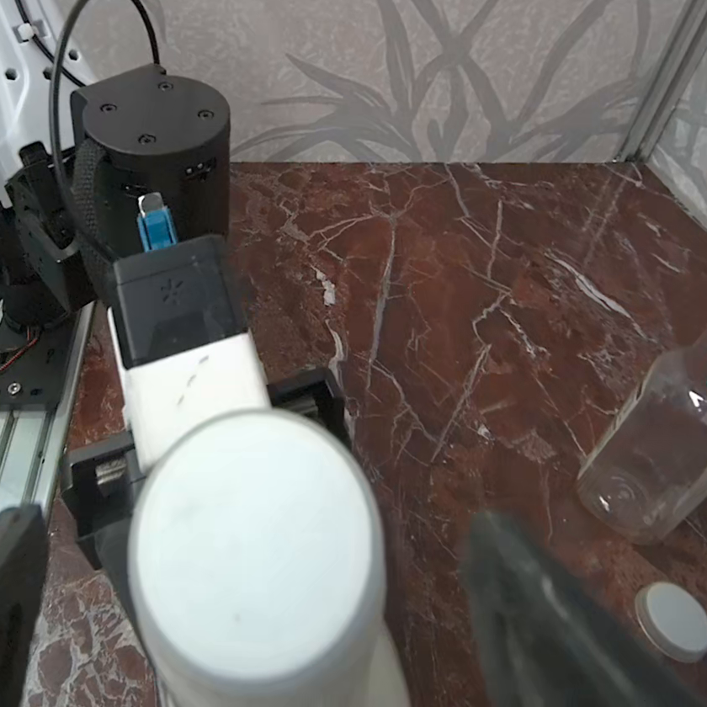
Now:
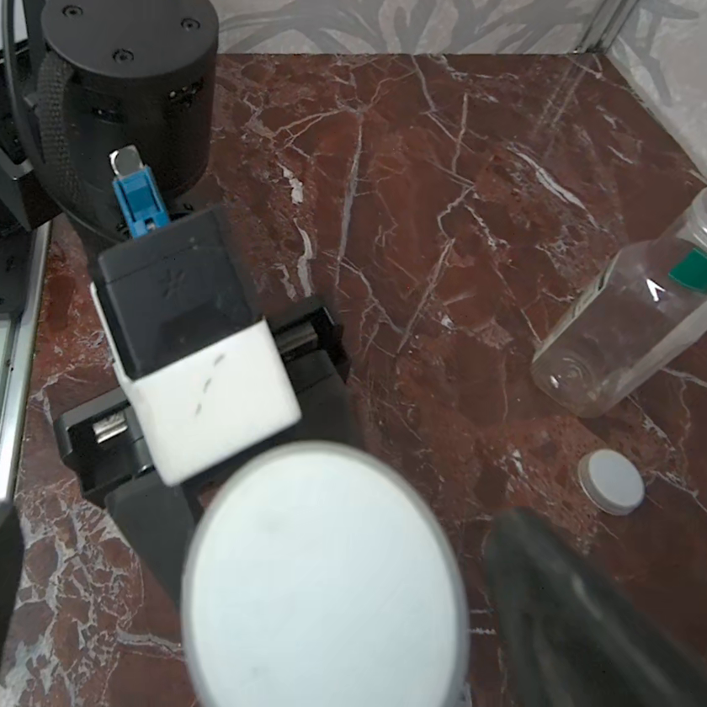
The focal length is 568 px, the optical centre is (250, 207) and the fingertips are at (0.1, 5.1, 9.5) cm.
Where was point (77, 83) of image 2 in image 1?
[108, 162]
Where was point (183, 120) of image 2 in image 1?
[200, 196]
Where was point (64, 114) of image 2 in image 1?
[95, 187]
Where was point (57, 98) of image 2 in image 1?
[90, 173]
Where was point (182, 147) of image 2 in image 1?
[198, 221]
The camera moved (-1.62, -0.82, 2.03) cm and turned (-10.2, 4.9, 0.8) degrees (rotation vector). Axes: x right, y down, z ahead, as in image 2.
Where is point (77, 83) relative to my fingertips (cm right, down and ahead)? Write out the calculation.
In image 1: (108, 162)
Lens distortion: small
Without the rotation = (108, 162) rotated by (10.2, -4.9, -0.8) degrees = (48, 58)
Disparity in x = 48 - 77 = -29 px
Pixels from centre = 48 - 250 = -202 px
Depth = (focal length * move right - pixels from centre * move ahead) / disparity = (568 * (-1.62) - (-202) * 2.03) / (-29) = (-920.16 - (-410.06)) / (-29) = -510.1 / (-29) = 17.6 cm
Right of the camera ≈ -5.3 cm
Down from the camera ≈ -3.6 cm
Offset = (right, down, depth) - fingertips = (-5.3, -3.6, 17.6) - (0.1, 5.1, 9.5) = (-5.4, -8.7, 8.1) cm
Between the fingers? no
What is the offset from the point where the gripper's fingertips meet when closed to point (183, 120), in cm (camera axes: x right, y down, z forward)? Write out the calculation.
In image 1: (200, 196)
Lens distortion: small
Without the rotation = (200, 196) rotated by (10.2, -4.9, -0.8) degrees = (148, 94)
Disparity in x = 148 - 183 = -35 px
Pixels from centre = 148 - 250 = -102 px
Depth = (focal length * move right - pixels from centre * move ahead) / disparity = (568 * (-1.62) - (-102) * 2.03) / (-35) = (-920.16 - (-207.06)) / (-35) = -713.1 / (-35) = 20.4 cm
Right of the camera ≈ -2.4 cm
Down from the camera ≈ -2.9 cm
Offset = (right, down, depth) - fingertips = (-2.4, -2.9, 20.4) - (0.1, 5.1, 9.5) = (-2.5, -8.0, 10.9) cm
Between the fingers? no
